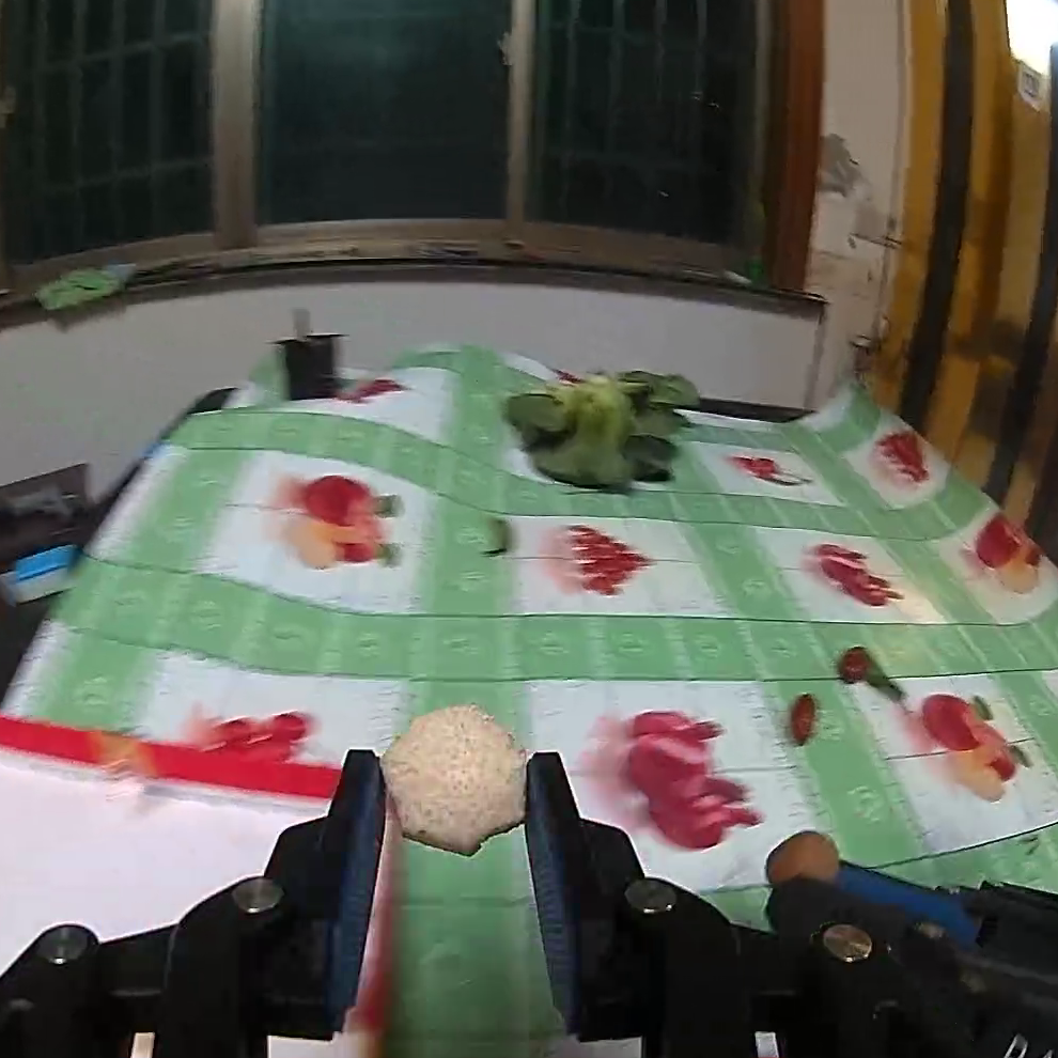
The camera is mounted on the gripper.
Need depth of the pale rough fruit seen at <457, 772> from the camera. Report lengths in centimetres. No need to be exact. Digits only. 11
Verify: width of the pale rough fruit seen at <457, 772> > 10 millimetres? yes
